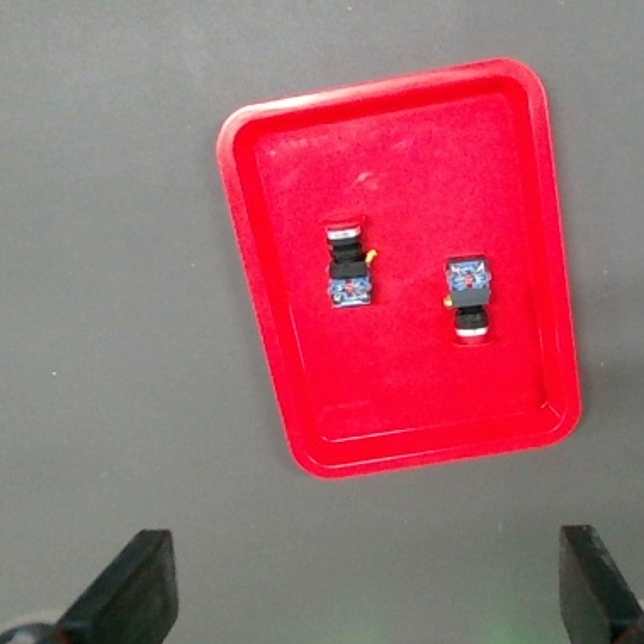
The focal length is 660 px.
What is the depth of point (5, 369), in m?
0.602
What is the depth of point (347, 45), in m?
0.526
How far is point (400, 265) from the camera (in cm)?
57.4
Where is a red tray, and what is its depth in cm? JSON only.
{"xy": [434, 157], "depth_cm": 54.8}
